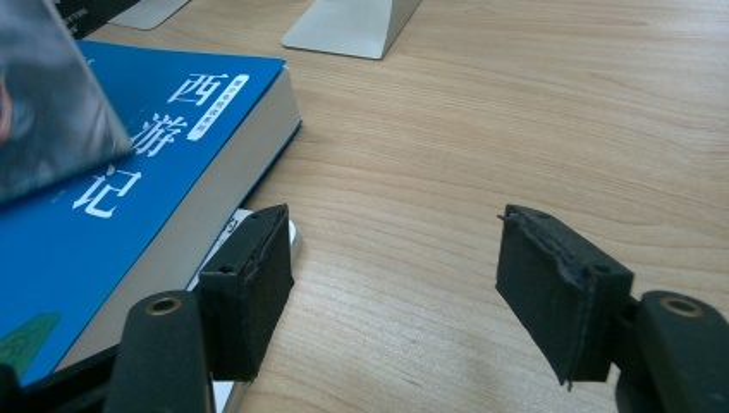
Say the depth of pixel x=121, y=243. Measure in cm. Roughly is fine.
The camera is 13 centimeters from pixel x=121, y=243.
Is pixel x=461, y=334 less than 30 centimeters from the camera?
Yes
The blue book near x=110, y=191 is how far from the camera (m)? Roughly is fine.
Roughly 0.15 meters from the viewpoint.
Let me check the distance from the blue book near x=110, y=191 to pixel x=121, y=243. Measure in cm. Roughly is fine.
I get 3 centimeters.
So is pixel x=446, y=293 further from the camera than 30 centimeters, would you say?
No
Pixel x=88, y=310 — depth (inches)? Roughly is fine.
Roughly 5 inches.
